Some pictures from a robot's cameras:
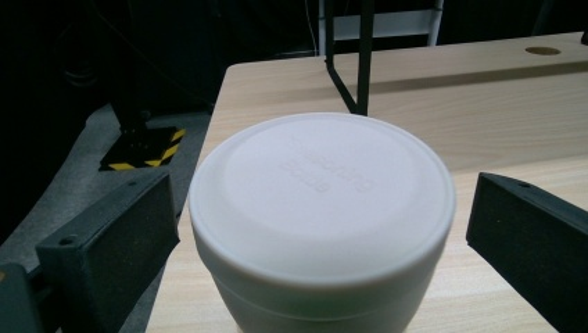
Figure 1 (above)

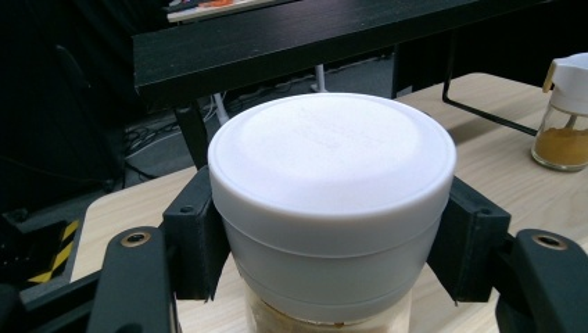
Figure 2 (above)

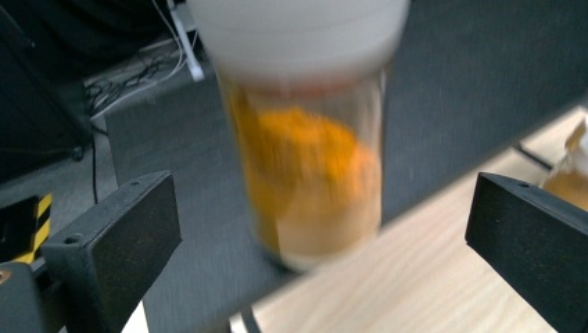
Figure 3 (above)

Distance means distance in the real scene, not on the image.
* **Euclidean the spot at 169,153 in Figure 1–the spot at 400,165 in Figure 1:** 1.6 metres
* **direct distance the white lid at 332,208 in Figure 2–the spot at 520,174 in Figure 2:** 0.4 metres
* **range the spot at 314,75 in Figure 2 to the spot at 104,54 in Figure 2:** 1.5 metres
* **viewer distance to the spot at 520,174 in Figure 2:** 0.4 metres
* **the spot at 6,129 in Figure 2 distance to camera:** 1.2 metres
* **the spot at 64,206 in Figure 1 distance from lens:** 1.3 metres
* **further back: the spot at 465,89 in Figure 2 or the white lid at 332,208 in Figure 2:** The spot at 465,89 in Figure 2
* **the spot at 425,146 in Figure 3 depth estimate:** 0.2 metres
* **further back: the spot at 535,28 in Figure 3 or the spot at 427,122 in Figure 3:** The spot at 535,28 in Figure 3
